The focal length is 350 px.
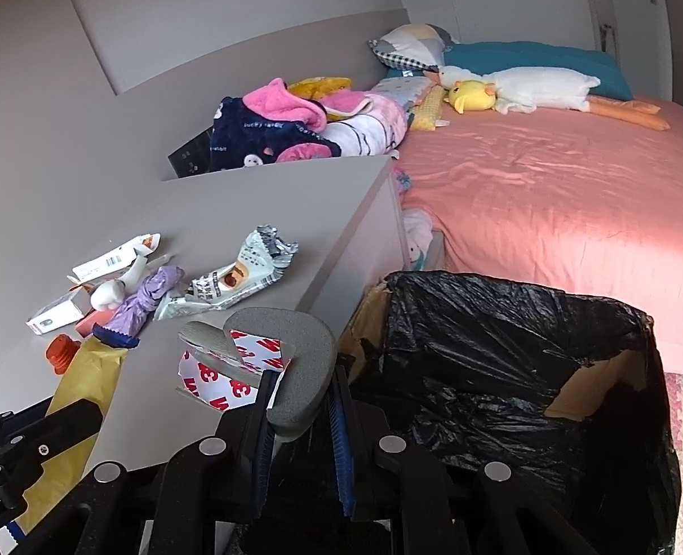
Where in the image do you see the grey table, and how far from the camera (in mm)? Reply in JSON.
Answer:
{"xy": [247, 202], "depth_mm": 427}

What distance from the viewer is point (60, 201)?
44.9 centimetres

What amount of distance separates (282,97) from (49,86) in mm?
459

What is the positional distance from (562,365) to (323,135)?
0.649 meters

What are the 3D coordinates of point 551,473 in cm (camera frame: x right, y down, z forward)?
(28.0, 24.4, 33.4)

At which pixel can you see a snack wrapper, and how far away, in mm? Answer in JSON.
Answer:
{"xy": [236, 272], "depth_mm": 280}

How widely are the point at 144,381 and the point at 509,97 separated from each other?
5.085ft

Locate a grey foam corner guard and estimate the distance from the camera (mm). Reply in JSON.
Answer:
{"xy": [289, 360], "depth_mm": 96}

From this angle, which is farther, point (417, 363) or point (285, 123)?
point (285, 123)

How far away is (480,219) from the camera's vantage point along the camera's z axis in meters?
0.763

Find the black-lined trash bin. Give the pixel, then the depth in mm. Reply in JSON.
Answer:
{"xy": [501, 365], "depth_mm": 387}

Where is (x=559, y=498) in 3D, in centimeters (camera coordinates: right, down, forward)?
(27.8, 26.1, 29.7)

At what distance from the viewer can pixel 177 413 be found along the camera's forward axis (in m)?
0.213

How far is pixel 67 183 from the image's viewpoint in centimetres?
45.8

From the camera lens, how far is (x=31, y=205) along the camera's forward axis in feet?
1.310

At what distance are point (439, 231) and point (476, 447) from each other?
526mm

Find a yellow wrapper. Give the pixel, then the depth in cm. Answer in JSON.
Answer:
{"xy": [89, 377], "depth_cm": 13.7}

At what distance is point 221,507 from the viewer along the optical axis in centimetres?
5.9

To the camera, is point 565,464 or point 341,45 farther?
point 341,45

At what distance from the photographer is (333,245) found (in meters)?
0.312

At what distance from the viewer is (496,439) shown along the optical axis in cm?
39.2

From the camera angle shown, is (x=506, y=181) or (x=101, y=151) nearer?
(x=101, y=151)
